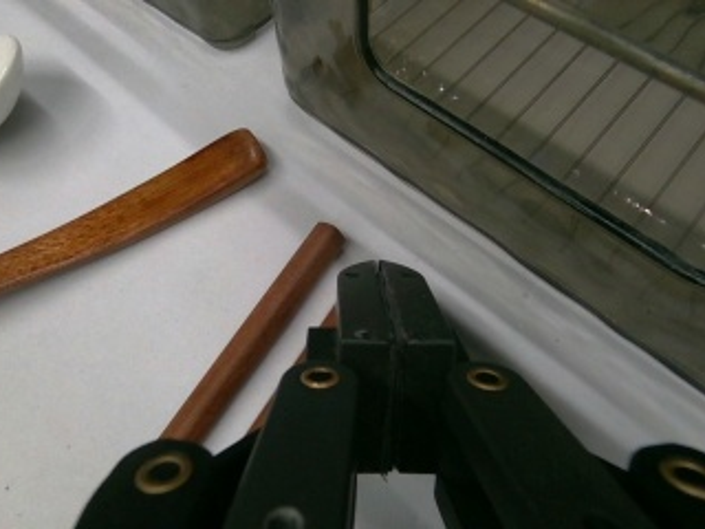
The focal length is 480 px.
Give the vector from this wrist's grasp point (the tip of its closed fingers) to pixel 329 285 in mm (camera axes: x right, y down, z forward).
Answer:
(-9, -1, 8)

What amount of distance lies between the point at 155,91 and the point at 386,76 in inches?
3.34

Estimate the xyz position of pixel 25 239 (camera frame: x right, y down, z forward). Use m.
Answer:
(-0.091, -0.007, 0.128)

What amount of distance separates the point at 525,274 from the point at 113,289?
0.105 metres

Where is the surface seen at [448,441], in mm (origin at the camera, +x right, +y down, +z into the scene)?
(14, 26, 70)

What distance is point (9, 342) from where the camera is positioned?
0.116 m

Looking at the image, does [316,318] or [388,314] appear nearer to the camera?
[388,314]

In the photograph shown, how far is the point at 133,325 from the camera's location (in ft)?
0.384

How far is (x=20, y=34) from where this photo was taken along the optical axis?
0.532 feet

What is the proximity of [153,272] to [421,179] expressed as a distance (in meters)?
0.074

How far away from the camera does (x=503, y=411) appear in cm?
6.2

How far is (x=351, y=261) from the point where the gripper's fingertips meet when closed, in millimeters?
14

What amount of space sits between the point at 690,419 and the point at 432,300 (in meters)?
0.068

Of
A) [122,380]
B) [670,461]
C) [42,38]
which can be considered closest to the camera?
[670,461]

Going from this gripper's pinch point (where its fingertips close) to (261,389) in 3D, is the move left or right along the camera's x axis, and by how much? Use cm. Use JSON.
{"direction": "left", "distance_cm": 2.4}

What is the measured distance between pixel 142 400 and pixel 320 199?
0.067m

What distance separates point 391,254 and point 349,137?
3.7 centimetres

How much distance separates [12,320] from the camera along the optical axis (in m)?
0.118

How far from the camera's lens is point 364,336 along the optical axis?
73mm

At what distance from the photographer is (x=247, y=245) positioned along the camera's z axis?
4.95 inches

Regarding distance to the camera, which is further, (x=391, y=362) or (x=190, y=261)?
(x=190, y=261)

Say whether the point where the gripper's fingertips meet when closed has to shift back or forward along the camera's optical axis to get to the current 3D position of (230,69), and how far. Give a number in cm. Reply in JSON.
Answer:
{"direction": "forward", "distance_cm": 3.9}

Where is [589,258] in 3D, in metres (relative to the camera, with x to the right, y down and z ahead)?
(0.048, -0.001, 0.101)

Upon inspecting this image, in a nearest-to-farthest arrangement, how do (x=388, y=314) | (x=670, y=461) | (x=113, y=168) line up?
(x=670, y=461)
(x=388, y=314)
(x=113, y=168)

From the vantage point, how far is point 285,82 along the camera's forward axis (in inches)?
5.48

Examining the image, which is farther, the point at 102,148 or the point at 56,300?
the point at 102,148

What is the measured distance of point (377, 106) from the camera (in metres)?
0.113
